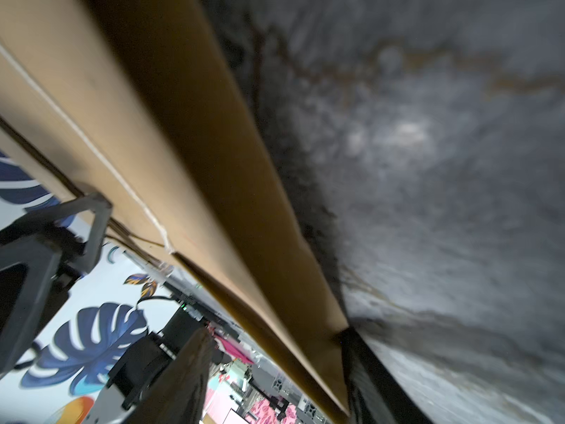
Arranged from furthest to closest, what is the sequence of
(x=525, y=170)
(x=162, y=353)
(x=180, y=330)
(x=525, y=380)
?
(x=180, y=330) > (x=162, y=353) > (x=525, y=380) > (x=525, y=170)

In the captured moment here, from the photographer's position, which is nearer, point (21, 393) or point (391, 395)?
point (391, 395)

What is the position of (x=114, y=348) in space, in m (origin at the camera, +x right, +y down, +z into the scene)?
(-0.438, 0.330, 0.611)

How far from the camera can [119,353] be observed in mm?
622

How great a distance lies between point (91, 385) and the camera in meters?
0.579

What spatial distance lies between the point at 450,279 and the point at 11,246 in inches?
8.16

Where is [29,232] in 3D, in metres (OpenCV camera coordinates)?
(-0.158, 0.012, 0.144)

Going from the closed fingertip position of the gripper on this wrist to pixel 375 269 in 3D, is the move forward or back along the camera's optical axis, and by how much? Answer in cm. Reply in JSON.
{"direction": "back", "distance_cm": 3.9}

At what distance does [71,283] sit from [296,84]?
261mm

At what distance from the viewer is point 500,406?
0.235 ft

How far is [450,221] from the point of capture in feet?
0.124

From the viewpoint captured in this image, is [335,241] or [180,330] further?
[180,330]

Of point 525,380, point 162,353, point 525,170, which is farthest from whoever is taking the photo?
point 162,353

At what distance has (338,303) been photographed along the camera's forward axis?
84 mm

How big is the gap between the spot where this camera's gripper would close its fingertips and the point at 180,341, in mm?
393

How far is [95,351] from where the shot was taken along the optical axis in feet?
1.899

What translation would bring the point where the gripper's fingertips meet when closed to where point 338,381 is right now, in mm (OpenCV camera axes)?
(25, 18, 7)

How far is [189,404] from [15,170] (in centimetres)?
62.3

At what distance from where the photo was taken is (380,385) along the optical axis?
67 mm

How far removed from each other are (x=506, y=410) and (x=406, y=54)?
0.096 metres

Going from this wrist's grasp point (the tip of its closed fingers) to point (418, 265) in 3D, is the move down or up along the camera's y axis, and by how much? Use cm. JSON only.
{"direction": "up", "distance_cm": 3.9}

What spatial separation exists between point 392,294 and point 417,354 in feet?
0.105

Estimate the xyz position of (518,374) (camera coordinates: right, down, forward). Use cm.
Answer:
(5.4, 3.4, 5.6)

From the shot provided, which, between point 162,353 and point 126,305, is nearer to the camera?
point 162,353

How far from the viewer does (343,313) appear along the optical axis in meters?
0.088

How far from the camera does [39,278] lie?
135mm

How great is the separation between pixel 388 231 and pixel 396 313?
1.25 inches
